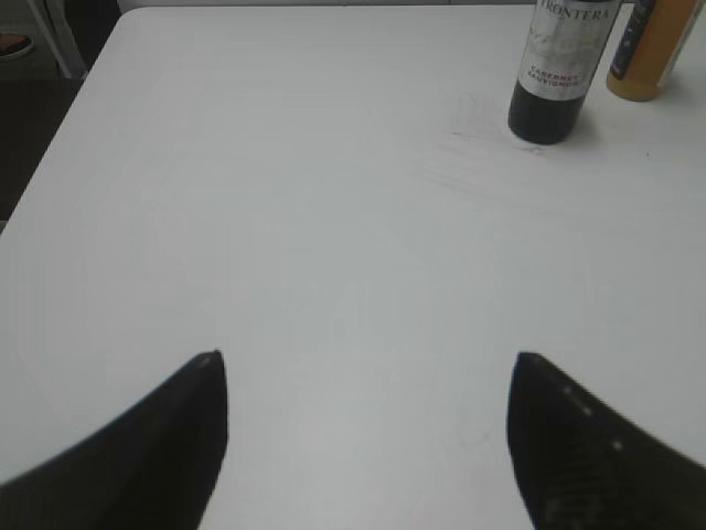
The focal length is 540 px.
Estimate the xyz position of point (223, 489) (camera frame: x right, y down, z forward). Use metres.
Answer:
(-0.074, 0.133, 0.303)

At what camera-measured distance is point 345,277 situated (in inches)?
15.42

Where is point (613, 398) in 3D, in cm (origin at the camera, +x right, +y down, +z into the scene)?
(15.5, 9.0, 33.0)

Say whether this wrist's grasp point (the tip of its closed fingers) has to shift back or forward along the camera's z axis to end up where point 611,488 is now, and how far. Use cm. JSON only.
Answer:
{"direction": "back", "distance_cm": 4.4}

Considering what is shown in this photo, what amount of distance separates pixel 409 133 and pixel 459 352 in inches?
8.86

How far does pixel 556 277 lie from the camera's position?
1.269ft

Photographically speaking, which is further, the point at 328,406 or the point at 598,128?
the point at 598,128

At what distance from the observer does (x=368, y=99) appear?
527 millimetres

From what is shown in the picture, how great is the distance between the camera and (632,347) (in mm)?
351

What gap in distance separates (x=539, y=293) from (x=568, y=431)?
11.95 inches

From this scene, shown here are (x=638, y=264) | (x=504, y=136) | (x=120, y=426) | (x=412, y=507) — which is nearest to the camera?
(x=120, y=426)

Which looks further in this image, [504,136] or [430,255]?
[504,136]

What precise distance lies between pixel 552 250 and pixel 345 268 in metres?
0.154

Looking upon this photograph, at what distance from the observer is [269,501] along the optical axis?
29.8 cm

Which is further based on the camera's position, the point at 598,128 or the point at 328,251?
the point at 598,128

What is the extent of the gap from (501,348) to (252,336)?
164mm

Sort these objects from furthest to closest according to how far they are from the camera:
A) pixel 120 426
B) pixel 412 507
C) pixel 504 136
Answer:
pixel 504 136 → pixel 412 507 → pixel 120 426

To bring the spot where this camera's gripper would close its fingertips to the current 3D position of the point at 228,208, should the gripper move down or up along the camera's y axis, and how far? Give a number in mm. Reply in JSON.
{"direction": "up", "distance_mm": 66}

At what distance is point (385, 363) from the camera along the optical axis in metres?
0.347

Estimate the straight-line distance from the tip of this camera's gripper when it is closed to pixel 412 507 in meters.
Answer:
0.206

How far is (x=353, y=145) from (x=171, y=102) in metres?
0.190

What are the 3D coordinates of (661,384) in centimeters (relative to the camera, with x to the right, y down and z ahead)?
(18.7, 8.3, 33.4)

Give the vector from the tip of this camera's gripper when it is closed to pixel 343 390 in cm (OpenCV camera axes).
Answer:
(-1.0, 5.5, 21.7)

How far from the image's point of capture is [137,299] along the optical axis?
0.384 metres

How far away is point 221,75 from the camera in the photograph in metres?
0.557

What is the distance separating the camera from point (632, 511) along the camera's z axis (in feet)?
0.230

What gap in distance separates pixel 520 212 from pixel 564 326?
0.104m
